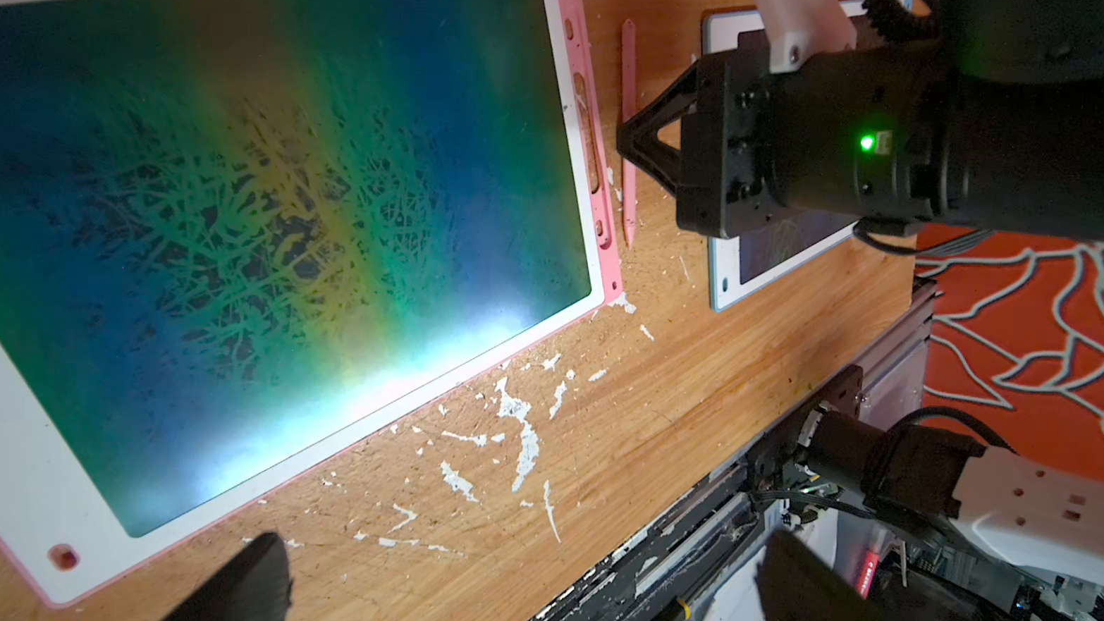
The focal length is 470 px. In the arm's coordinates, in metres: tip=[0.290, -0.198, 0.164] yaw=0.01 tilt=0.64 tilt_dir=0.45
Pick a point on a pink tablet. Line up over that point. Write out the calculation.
Pink tablet: pixel (223, 193)
Going straight down, the gripper lands at: (341, 353)
Error right in the image ≈ -0.037 m
Error up in the image ≈ 0.065 m
Image right, in the arm's axes = (cos(yaw), sin(yaw)) = (cos(0.01), sin(0.01)) = (1.000, 0.010)
Image up, in the arm's axes = (-sin(yaw), cos(yaw)) = (-0.010, 1.000)
Move = error right · image right + error up · image up = -0.037 · (1.000, 0.010) + 0.065 · (-0.010, 1.000) = (-0.038, 0.065) m
New position = tip + move = (0.290, -0.198) + (-0.038, 0.065) = (0.252, -0.133) m
Length of the move = √((-0.038)² + 0.065²) = 0.075 m
Lined up before the move (within 0.02 m)? 0.075 ≥ 0.02, so no
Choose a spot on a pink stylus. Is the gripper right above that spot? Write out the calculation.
Pink stylus: pixel (627, 29)
Going straight down, the gripper lands at: (341, 353)
Error right in the image ≈ 0.163 m
Error up in the image ≈ 0.147 m
Image right, in the arm's axes = (cos(yaw), sin(yaw)) = (cos(0.01), sin(0.01)) = (1.000, 0.010)
Image up, in the arm's axes = (-sin(yaw), cos(yaw)) = (-0.010, 1.000)
Move = error right · image right + error up · image up = 0.163 · (1.000, 0.010) + 0.147 · (-0.010, 1.000) = (0.162, 0.149) m
New position = tip + move = (0.290, -0.198) + (0.162, 0.149) = (0.452, -0.049) m
Length of the move = √(0.162² + 0.149²) = 0.220 m
Lined up (within 0.02 m)? 0.220 ≥ 0.02, so no
